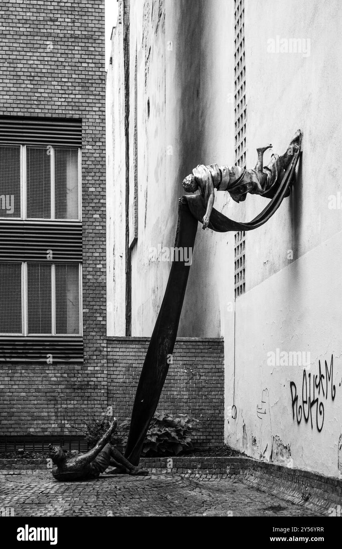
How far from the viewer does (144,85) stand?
110 feet

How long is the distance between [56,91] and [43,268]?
4.47 meters

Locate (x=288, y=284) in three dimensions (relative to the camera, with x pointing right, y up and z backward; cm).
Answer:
(207, -18, -1288)

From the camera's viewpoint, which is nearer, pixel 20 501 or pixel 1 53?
pixel 20 501

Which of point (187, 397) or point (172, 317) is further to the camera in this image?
point (187, 397)

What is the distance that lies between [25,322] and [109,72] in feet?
101

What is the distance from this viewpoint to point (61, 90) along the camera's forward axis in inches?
731

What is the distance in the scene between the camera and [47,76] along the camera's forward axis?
18523 millimetres

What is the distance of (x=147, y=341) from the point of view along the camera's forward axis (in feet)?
59.4

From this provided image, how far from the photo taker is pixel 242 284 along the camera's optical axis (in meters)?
16.7

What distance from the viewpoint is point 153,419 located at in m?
16.5

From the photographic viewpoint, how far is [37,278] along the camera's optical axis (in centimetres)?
1847

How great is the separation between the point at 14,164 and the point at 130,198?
17634 mm

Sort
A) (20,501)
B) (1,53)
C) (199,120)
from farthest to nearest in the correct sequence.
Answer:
(199,120)
(1,53)
(20,501)

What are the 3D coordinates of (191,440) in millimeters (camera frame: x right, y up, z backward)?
(483, -3908, -17380)

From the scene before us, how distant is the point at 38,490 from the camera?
11.5 meters

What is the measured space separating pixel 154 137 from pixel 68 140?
1249 cm

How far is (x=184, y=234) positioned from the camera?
40.9 feet

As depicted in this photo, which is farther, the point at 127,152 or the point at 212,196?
the point at 127,152

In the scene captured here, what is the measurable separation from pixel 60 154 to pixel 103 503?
10.8 meters

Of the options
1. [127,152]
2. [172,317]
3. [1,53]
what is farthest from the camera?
[127,152]

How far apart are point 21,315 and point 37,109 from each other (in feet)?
16.9

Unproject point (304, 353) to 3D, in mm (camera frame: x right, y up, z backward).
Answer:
(2191, -1289, -12034)
